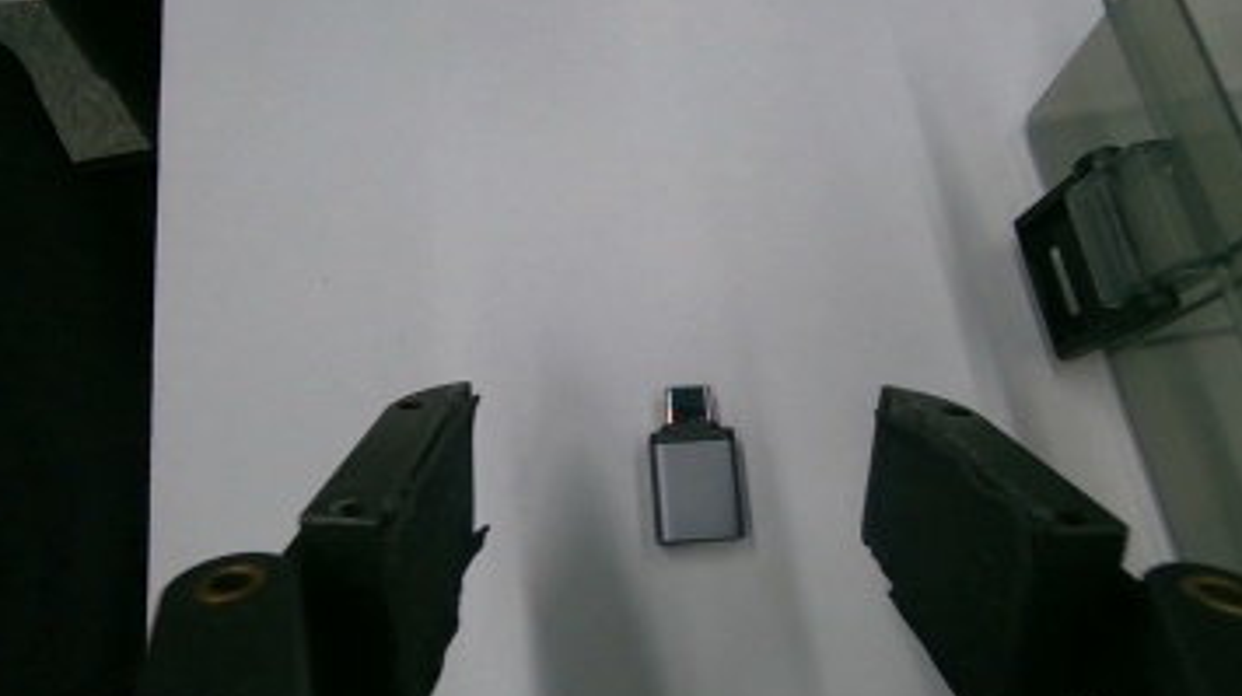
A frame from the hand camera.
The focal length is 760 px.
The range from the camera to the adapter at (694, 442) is 13 centimetres.
